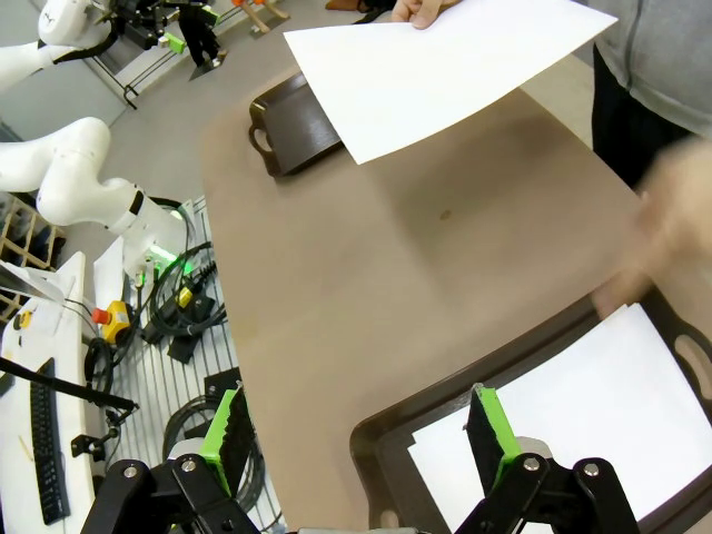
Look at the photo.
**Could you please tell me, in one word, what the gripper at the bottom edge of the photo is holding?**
Nothing

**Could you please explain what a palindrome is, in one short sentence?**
A palindrome is a word or phrase that reads the same forwards and backwards.

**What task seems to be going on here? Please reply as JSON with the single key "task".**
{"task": "handling sheets of paper at a table with trays"}

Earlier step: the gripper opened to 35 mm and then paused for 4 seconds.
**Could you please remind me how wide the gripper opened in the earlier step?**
It opened to 35 mm.

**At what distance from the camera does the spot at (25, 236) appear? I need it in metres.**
2.499

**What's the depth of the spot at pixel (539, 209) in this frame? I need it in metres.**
0.489

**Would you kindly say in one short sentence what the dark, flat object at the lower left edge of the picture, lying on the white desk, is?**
It is a black computer keyboard.

